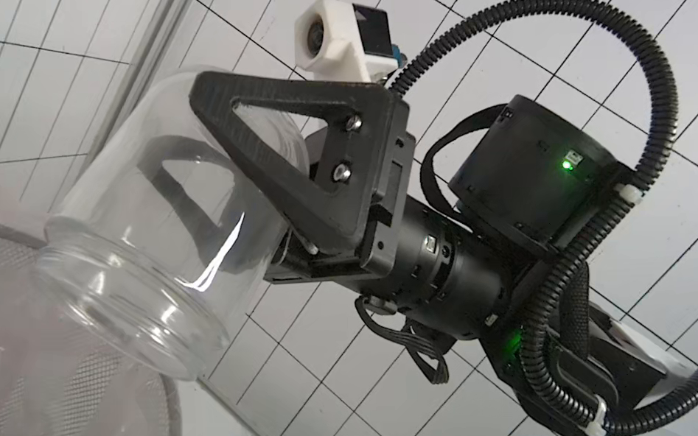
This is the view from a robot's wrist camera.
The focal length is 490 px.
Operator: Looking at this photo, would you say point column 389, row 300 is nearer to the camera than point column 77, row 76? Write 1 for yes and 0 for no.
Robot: 1
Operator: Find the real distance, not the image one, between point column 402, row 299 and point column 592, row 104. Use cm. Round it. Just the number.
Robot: 46
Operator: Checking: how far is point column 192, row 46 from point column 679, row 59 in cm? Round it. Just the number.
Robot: 59
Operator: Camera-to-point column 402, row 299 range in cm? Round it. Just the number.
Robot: 26
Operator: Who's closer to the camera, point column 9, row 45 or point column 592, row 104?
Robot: point column 9, row 45
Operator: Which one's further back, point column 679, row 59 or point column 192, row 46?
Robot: point column 192, row 46
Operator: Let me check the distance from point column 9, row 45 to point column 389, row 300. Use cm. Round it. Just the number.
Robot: 51
